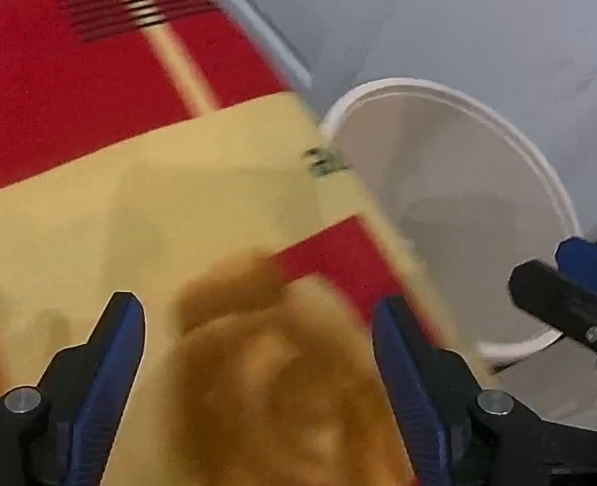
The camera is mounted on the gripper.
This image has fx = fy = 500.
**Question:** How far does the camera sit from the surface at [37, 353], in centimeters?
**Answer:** Approx. 16.5 cm

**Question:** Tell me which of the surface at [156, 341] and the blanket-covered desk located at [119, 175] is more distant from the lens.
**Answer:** The blanket-covered desk located at [119, 175]

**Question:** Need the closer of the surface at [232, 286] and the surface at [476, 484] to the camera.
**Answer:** The surface at [476, 484]

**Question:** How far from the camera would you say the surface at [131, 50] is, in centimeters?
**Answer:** Approx. 25.2 cm

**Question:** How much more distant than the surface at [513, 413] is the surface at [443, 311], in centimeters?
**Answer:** Approx. 15.8 cm

